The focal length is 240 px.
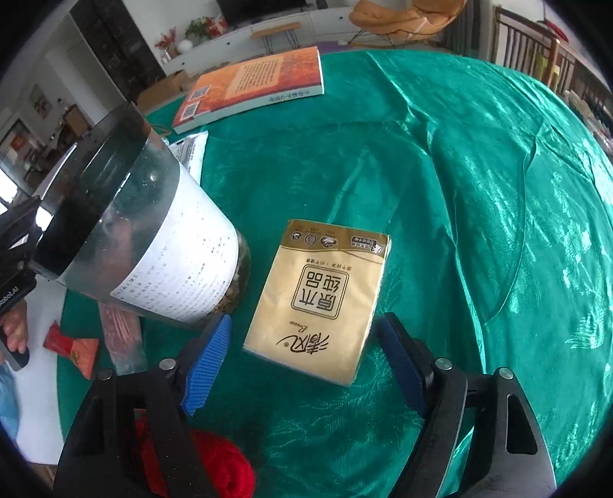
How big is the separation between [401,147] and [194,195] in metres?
0.157

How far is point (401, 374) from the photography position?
0.261 feet

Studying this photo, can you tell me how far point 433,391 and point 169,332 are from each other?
160mm

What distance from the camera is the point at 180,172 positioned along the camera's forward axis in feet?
0.288

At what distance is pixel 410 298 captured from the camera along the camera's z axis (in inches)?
4.67

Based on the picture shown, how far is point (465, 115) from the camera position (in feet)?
0.557

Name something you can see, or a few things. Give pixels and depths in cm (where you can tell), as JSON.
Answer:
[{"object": "gold tissue pack", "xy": [322, 295], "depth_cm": 10.5}, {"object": "red packet", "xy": [73, 349]}]

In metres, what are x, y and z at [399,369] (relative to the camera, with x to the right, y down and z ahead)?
(0.039, 0.047, 0.082)

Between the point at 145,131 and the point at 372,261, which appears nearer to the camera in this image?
the point at 145,131

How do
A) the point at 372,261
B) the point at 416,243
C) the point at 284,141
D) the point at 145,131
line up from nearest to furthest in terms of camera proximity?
the point at 145,131, the point at 372,261, the point at 416,243, the point at 284,141

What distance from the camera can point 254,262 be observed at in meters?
0.150

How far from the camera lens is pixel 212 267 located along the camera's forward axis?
10.8 centimetres

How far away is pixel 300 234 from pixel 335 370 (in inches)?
2.70

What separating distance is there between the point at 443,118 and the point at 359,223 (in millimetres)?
155

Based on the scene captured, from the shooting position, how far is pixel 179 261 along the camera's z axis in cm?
8.6

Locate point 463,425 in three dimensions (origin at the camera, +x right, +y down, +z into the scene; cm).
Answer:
(8.4, 9.0, 7.7)

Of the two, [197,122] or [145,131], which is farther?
[197,122]

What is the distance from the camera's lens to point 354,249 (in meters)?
0.110
